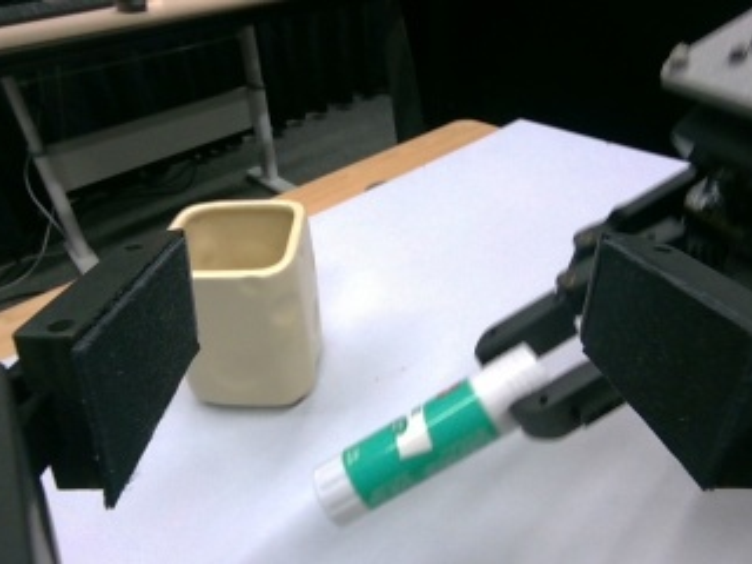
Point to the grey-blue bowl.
no grey-blue bowl in view

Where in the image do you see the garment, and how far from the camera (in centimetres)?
not in view

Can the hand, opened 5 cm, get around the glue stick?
yes

